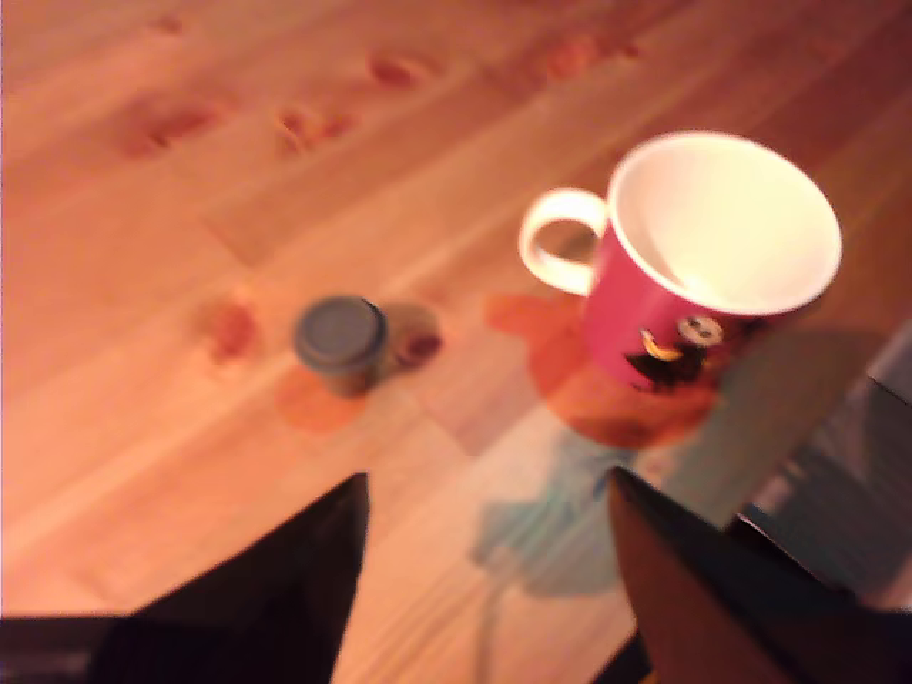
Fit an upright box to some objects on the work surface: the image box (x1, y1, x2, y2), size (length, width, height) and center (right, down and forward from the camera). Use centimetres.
1. small jar with lid: [294, 296, 388, 396], [3.4, 3.2, 4.1], [-4.5, 0.6, 26.2] cm
2. pink mug: [519, 131, 842, 392], [9.5, 8.1, 8.1], [8.9, -3.0, 26.9] cm

